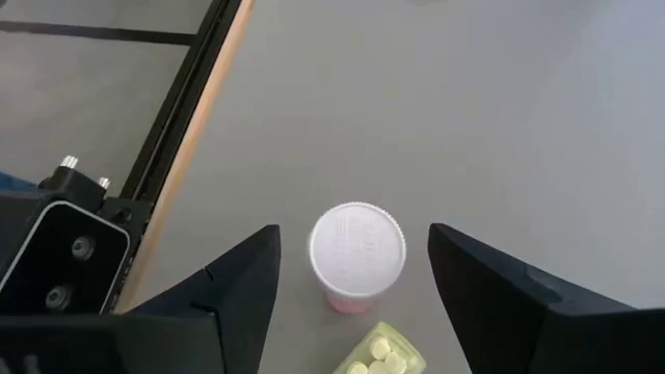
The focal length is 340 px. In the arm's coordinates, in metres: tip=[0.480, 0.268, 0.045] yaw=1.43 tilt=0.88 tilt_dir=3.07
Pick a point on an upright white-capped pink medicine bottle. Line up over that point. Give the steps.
Upright white-capped pink medicine bottle: pixel (356, 255)
Where the gripper would land: (360, 245)
Error right in the image ≈ -0.002 m
Error up in the image ≈ -0.009 m
Image right, in the arm's axes = (cos(yaw), sin(yaw)) = (cos(1.43), sin(1.43)) = (0.140, 0.990)
Image up, in the arm's axes = (-sin(yaw), cos(yaw)) = (-0.990, 0.140)
Move = error right × image right + error up × image up = -0.002 × (0.140, 0.990) + (-0.009) × (-0.990, 0.140) = (0.009, -0.003) m
Target = tip + move = (0.480, 0.268) + (0.009, -0.003) = (0.489, 0.265) m
Distance to move = √(0.009² + (-0.003)²) = 0.009 m
Already lined up (within 0.02 m)? 0.009 < 0.02, so yes
